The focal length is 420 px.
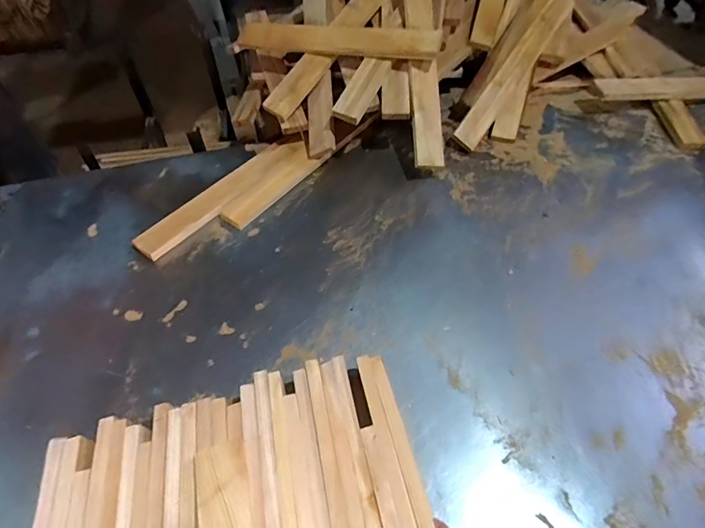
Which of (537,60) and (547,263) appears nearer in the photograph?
(547,263)

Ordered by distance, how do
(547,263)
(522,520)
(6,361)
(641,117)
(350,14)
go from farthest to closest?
1. (641,117)
2. (350,14)
3. (547,263)
4. (6,361)
5. (522,520)

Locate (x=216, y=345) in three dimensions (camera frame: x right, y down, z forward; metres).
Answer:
(-0.232, 0.139, 0.718)

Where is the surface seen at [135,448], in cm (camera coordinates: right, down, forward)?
(-28.8, 24.5, 55.9)

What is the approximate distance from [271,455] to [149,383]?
0.868 ft

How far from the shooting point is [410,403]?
64.7cm

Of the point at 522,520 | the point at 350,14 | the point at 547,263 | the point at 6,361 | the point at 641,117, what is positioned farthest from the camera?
the point at 641,117

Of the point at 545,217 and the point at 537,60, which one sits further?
the point at 537,60

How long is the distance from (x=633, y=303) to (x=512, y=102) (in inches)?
23.47

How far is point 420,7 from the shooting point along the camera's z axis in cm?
97.4

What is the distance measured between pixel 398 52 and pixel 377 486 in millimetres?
872

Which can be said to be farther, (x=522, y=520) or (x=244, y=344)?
(x=244, y=344)

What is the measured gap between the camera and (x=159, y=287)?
0.80 meters

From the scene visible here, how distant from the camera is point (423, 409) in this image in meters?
0.64

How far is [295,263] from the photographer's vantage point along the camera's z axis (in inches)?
32.40

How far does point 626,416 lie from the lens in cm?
63.8

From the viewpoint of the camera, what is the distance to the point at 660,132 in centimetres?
111.2

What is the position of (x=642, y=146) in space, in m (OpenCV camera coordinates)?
(0.737, -0.299, 1.069)

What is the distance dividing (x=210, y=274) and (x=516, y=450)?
0.60 metres

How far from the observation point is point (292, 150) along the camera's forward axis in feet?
3.31

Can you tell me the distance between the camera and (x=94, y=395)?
67.3 centimetres

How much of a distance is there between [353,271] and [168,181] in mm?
512

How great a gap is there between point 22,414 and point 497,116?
116.0cm
